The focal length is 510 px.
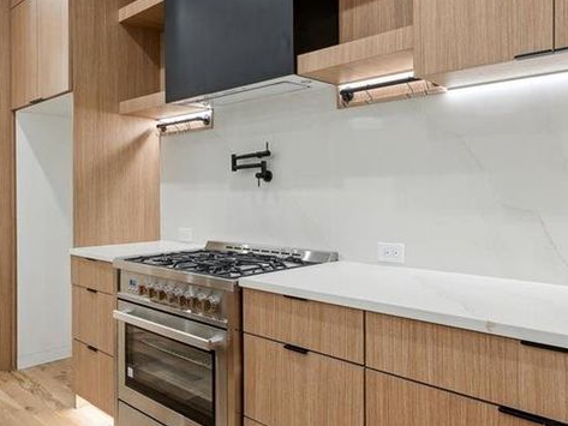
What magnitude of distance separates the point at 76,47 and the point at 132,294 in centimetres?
155

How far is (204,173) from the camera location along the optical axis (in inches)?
118

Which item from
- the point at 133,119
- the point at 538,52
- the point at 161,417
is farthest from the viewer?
the point at 133,119

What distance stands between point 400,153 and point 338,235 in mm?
488

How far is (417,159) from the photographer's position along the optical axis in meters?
2.06

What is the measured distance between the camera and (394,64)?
76.4 inches

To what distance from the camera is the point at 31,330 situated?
3.61 m

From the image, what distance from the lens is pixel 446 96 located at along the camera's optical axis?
1.98 m

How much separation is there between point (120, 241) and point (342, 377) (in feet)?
6.79

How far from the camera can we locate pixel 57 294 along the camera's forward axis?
3.72m

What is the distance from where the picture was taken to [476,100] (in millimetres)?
1896

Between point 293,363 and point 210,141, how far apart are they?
63.4 inches

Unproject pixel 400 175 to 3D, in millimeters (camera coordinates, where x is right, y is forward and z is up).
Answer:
(486, 2112, 155)

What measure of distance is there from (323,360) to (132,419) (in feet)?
4.05

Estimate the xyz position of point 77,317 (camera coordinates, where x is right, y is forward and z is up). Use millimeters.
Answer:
(-1171, 2866, -592)

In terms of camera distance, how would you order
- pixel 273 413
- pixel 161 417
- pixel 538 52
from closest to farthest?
pixel 538 52, pixel 273 413, pixel 161 417

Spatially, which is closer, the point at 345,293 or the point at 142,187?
the point at 345,293

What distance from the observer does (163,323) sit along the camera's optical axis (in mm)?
2170

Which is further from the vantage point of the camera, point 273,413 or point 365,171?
point 365,171

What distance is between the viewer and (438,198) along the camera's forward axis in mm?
2003

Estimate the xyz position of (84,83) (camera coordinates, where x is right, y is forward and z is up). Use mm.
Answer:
(-1179, 2988, 767)

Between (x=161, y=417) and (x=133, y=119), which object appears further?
(x=133, y=119)

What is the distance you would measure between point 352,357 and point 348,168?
3.20ft
